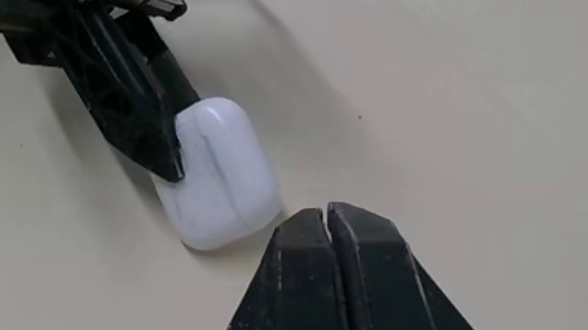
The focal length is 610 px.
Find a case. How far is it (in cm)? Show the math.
Location: (223, 176)
Opposite edges: (183, 111), (240, 239)
Span in pixels = √((240 − 183)² + (239 − 111)²) = 140 px
Physical span ≈ 5.2 cm
Distance from the camera = focal length × physical span ÷ span in pixels = 610 × 5.2 ÷ 140 = 22.7 cm
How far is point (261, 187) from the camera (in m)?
0.221
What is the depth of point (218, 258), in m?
0.222
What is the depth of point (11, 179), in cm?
23.6
